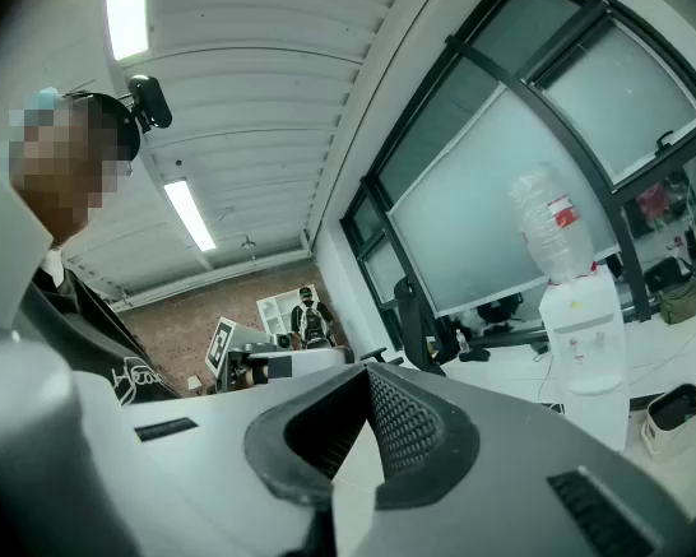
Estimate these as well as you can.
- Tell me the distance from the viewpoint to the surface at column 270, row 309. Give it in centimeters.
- 303.3cm.
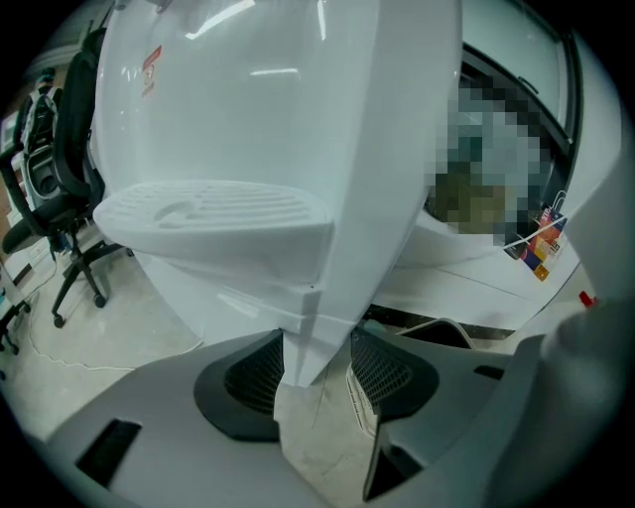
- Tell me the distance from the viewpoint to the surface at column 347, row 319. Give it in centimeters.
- 7.7cm.
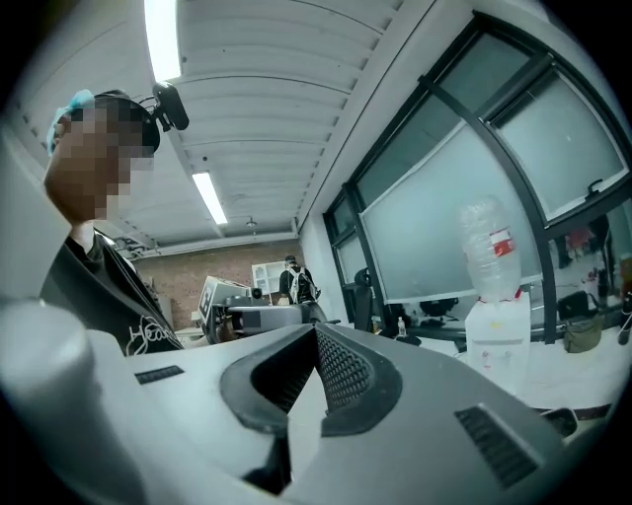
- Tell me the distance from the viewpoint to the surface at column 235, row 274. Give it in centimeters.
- 304.7cm.
